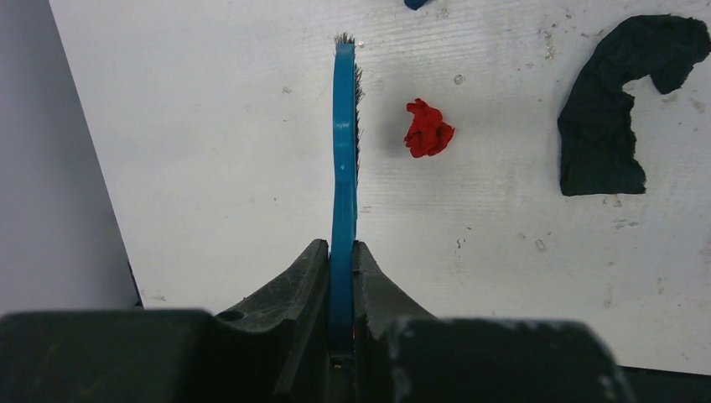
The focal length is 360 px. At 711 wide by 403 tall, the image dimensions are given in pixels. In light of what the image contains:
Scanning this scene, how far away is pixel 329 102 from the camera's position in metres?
0.30

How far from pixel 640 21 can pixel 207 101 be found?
32.4 centimetres

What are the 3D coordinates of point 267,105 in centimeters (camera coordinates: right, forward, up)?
(-7.4, 31.2, 8.6)

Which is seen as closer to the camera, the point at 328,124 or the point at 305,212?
the point at 328,124

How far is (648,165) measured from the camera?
250 millimetres

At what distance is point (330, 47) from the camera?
28.2 centimetres

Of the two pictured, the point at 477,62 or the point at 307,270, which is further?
the point at 477,62

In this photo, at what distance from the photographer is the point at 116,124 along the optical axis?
36.1cm

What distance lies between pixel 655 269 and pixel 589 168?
0.323 ft

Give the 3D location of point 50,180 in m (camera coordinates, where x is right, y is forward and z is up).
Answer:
(-0.318, 0.376, 0.026)

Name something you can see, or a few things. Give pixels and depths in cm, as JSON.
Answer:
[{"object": "red paper scrap", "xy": [428, 128], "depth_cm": 25.9}, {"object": "blue hand brush", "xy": [344, 143], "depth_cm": 13.1}, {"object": "black curly scrap", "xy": [612, 109], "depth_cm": 22.9}]

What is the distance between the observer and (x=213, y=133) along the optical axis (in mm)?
335

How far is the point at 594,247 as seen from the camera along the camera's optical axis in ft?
0.91

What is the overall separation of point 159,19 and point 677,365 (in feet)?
1.70

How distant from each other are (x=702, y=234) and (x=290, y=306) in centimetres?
31.4

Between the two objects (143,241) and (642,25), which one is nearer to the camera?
(642,25)

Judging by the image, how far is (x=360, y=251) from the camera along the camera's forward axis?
0.13 m

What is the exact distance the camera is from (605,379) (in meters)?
0.03
